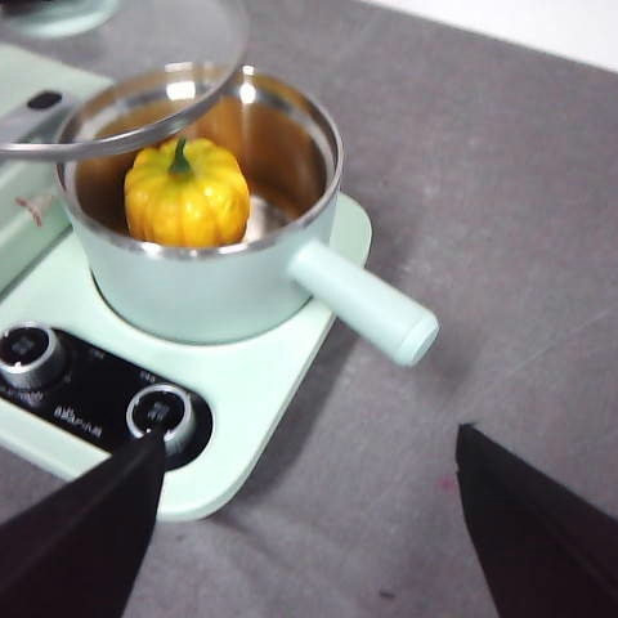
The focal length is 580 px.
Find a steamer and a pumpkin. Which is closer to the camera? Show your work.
Steamer: pixel (207, 290), depth ≈ 30.1 cm
Pumpkin: pixel (187, 195), depth ≈ 34.8 cm
Depths: 30.1 < 34.8
Closer: steamer
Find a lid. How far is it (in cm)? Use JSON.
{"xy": [67, 77], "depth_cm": 43.8}
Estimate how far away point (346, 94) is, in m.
0.591
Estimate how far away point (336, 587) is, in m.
0.324
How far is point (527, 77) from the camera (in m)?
0.627
